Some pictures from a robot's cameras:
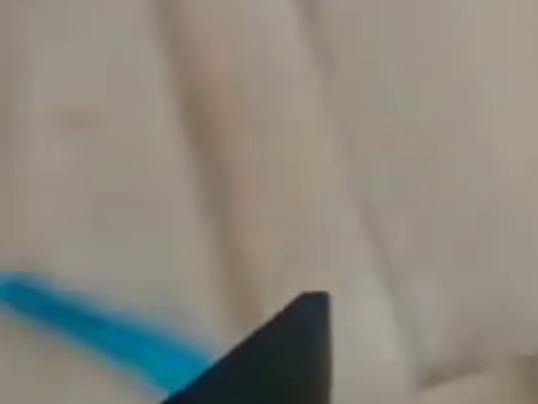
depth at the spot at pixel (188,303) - 8.7 inches
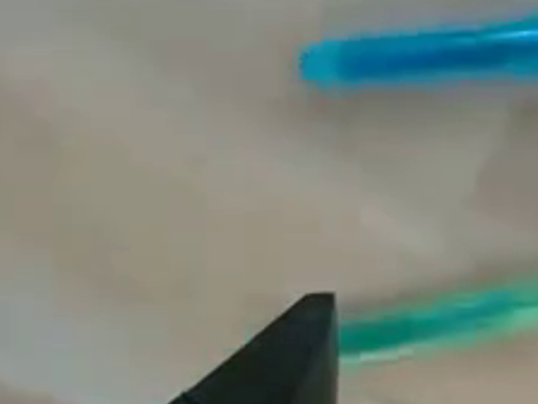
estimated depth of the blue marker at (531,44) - 5.7 inches
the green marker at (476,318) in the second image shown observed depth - 6.8 inches
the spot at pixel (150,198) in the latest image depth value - 7.3 inches
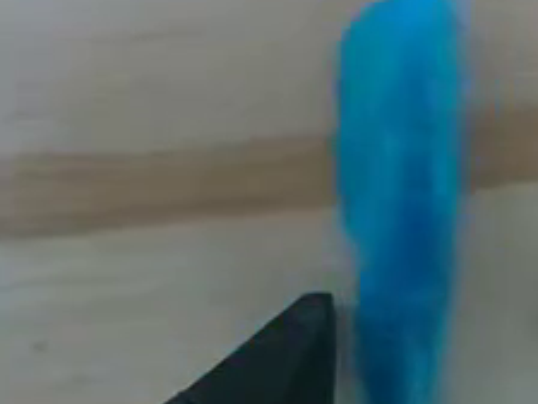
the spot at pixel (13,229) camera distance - 4.5 inches
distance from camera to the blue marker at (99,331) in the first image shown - 8.9 inches
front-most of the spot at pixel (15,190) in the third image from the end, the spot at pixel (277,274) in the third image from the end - the spot at pixel (277,274) in the third image from the end
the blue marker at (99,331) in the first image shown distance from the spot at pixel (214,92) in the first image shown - 2.9 inches
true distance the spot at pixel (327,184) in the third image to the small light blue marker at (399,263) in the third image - 0.6 inches
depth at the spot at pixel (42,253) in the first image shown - 9.4 inches
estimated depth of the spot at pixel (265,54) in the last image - 4.0 inches
